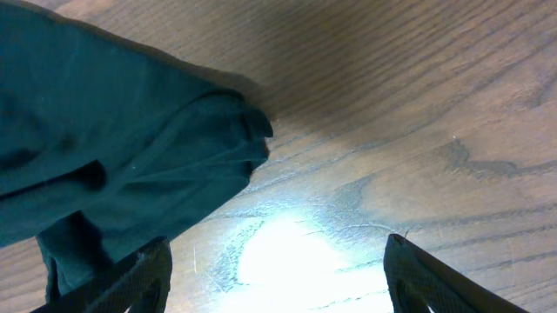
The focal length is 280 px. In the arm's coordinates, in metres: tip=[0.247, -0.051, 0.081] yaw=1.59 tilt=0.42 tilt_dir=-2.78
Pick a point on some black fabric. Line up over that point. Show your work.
Black fabric: pixel (132, 146)
Going straight down, the gripper lands at: (297, 201)
Error right in the picture: about -0.118 m
Error up in the picture: about 0.037 m
Picture right, in the arm's axes = (cos(yaw), sin(yaw)) = (cos(1.59), sin(1.59)) = (-0.019, 1.000)
Picture up, in the arm's axes = (-sin(yaw), cos(yaw)) = (-1.000, -0.019)
Move = error right * picture right + error up * picture up = -0.118 * (-0.019, 1.000) + 0.037 * (-1.000, -0.019) = (-0.035, -0.119) m
New position = tip + move = (0.247, -0.051) + (-0.035, -0.119) = (0.212, -0.170) m
Distance to move = sqrt((-0.035)^2 + (-0.119)^2) = 0.124 m
Already lined up (within 0.02 m)? 0.124 >= 0.02, so no
